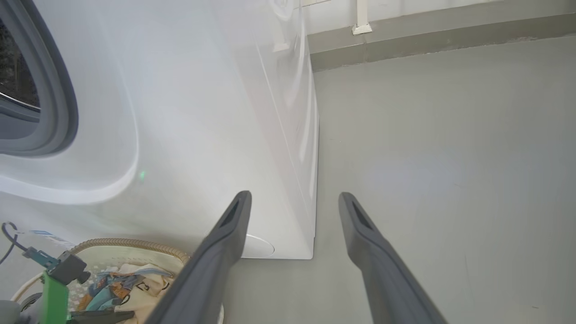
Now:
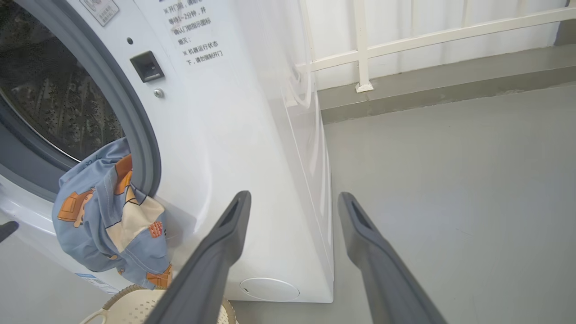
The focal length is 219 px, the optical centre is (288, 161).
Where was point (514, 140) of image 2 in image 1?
[523, 91]
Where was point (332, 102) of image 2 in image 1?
[324, 44]
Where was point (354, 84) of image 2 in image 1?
[351, 27]
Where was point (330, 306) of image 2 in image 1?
[309, 264]
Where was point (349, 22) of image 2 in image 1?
out of view
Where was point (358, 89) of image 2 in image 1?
[355, 31]
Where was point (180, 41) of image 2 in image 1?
out of view
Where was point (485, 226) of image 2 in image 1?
[484, 180]
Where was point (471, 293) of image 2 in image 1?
[464, 251]
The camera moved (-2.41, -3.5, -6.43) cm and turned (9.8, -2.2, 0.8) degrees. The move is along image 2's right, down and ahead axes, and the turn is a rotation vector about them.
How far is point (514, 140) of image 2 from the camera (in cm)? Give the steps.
In image 1: (523, 91)
Lens distortion: too large to triangulate
Depth by eye ~ 56.1 cm
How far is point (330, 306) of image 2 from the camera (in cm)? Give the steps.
In image 1: (309, 264)
Lens distortion: small
With the camera's turn undone = (309, 264) rotated by (-9.8, 2.2, -0.8) degrees = (322, 315)
Parallax in y = 315 - 306 = 9 px, too small to triangulate
Depth by eye ~ 38.7 cm
